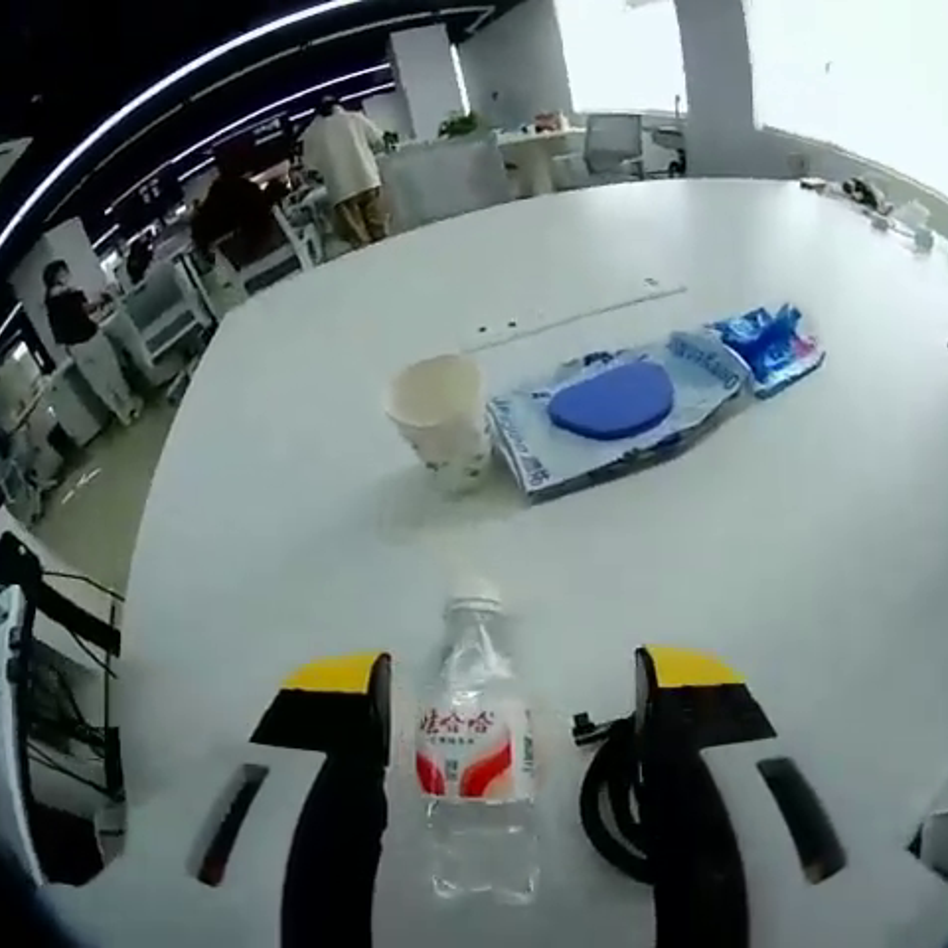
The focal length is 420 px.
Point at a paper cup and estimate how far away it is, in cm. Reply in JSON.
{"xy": [439, 415], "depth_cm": 25.3}
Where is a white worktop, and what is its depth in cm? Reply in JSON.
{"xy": [816, 534], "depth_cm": 22.9}
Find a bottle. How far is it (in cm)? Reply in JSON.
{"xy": [474, 761], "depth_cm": 14.0}
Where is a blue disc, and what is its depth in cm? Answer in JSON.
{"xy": [613, 409], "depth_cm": 31.5}
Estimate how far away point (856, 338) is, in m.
0.357
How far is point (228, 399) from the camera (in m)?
0.473
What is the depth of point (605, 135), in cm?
218.5
